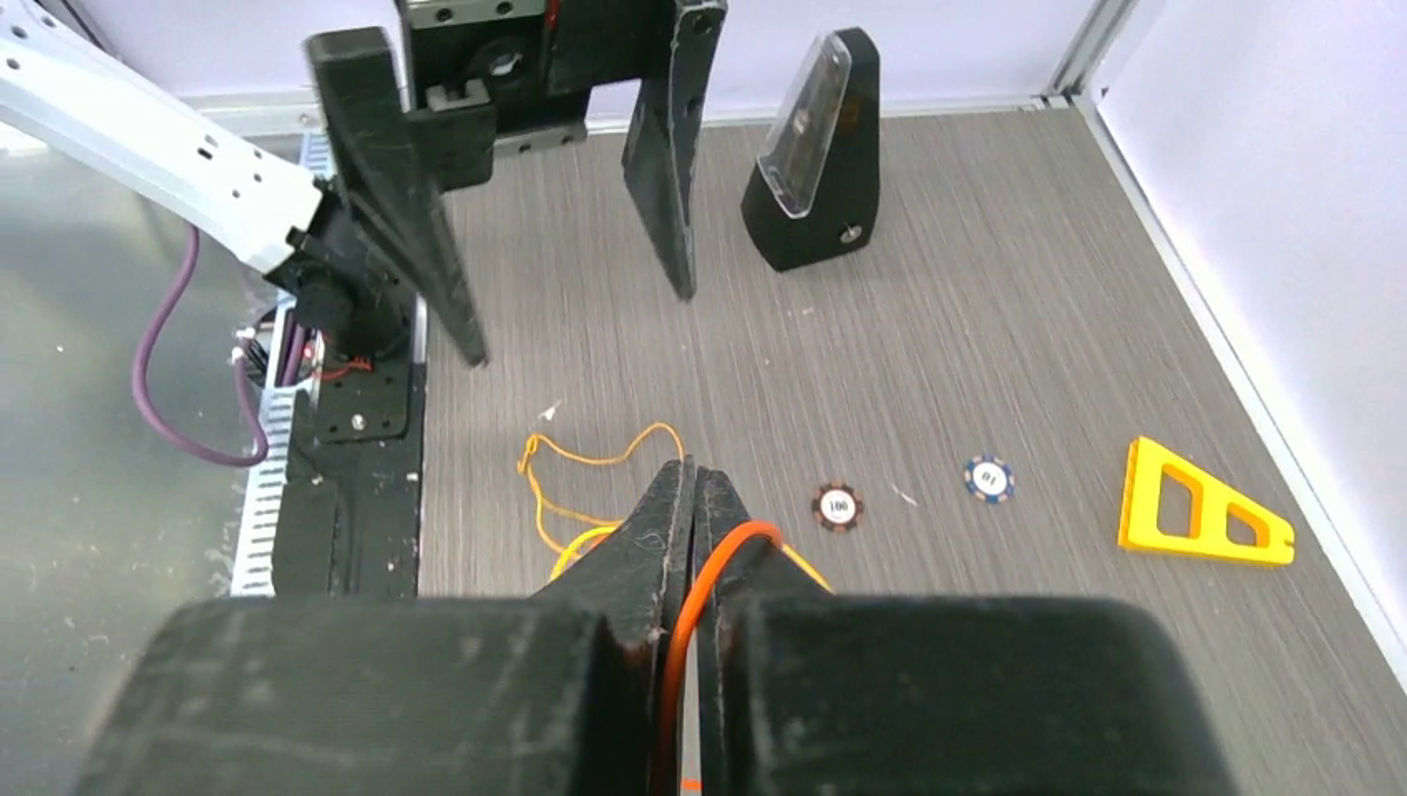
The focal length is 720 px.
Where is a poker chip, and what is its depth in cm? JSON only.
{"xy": [989, 476], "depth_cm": 58.3}
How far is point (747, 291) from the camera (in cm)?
65.8
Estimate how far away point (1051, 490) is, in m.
0.581
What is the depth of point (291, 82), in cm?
72.3
